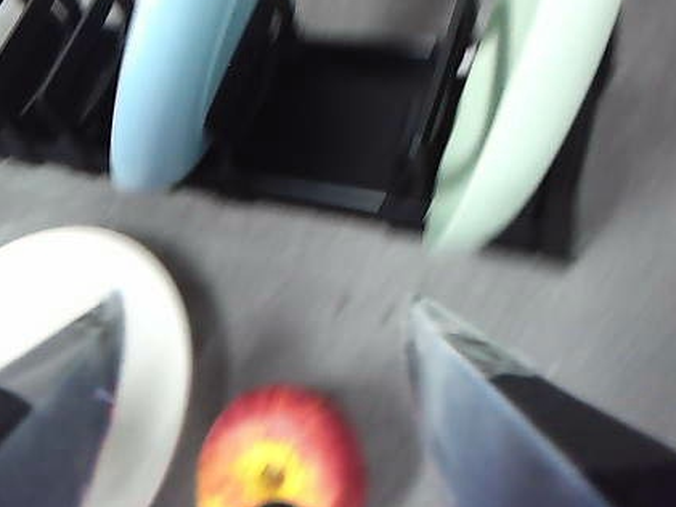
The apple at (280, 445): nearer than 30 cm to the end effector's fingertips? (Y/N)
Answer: Y
